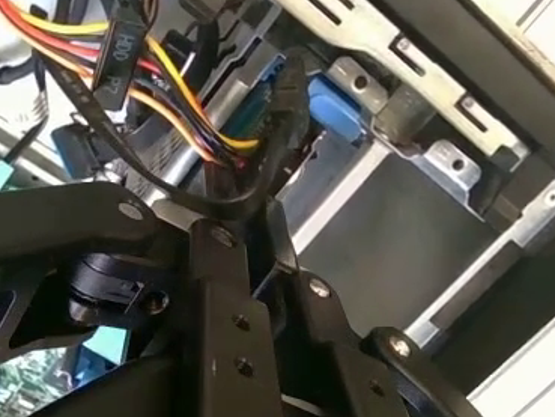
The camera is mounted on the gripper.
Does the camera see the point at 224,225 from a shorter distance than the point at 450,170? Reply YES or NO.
YES
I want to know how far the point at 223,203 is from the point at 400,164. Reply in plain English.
That's roughly 143 mm.
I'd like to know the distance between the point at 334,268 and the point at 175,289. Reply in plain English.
Around 157 mm, point to point.
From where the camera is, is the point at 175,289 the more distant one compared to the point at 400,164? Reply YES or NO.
NO
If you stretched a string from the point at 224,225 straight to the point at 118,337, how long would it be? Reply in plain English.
55 mm
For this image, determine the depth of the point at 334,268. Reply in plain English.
260 mm from the camera.
